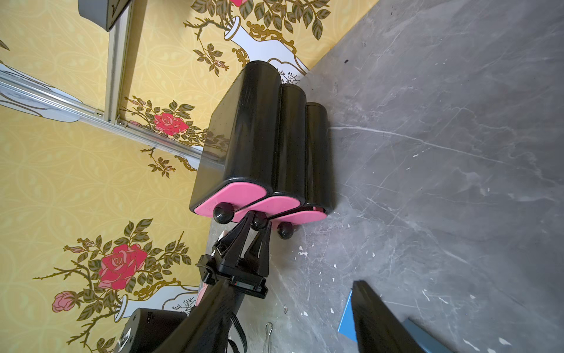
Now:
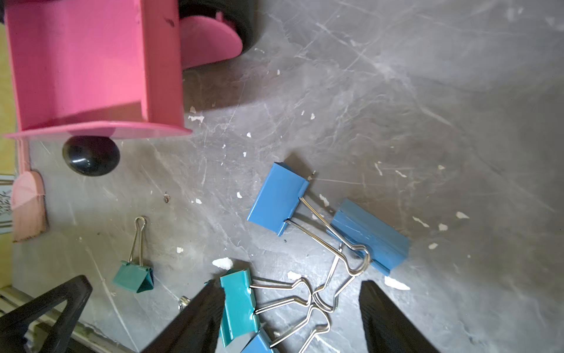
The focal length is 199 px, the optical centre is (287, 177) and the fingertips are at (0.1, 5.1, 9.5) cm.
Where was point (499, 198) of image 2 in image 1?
[529, 327]
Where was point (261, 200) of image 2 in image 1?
[346, 316]
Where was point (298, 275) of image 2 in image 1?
out of view
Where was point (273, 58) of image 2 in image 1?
[344, 218]
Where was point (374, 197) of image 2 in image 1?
[428, 319]
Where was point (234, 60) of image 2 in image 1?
[322, 219]
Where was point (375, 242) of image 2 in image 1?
out of view
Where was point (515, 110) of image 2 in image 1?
[512, 254]
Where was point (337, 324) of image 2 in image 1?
out of view
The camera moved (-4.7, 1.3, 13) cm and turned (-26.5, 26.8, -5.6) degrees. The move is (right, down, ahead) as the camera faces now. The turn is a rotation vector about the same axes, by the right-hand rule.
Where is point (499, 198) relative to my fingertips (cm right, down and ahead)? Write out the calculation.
In image 1: (529, 327)
Lens distortion: small
Without the rotation = (529, 327) rotated by (26.5, -26.8, 5.6) degrees = (350, 202)
Shift in x = 350 - 499 = -149 px
Pixels from centre = 350 - 287 = 63 px
Depth = (focal length * move right - pixels from centre * move ahead) / shift = (199 * (-4.7) - 63 * 13) / (-149) = (-935.3 - 819) / (-149) = -1754.3 / (-149) = 11.8 cm
Right of the camera = (x - centre x) * depth / focal length = (499 - 287) * 11.8 / 199 = 12.6 cm
Down from the camera = (y - centre y) * depth / focal length = (198 - 177) * 11.8 / 199 = 1.2 cm
From the fingertips = (right, down, depth) - fingertips = (12.6, 1.2, 11.8) - (0.1, 5.1, 9.5) = (12.5, -3.9, 2.3) cm
Between the fingers? no
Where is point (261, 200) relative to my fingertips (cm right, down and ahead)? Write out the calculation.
In image 1: (346, 316)
Lens distortion: small, but non-square pixels can throw off triangulation
Depth by eye ≈ 16.3 cm
Right of the camera ≈ -2.1 cm
Down from the camera ≈ 1.7 cm
From the fingertips = (right, down, depth) - fingertips = (-2.1, 1.7, 16.3) - (0.1, 5.1, 9.5) = (-2.2, -3.4, 6.8) cm
Between the fingers? no
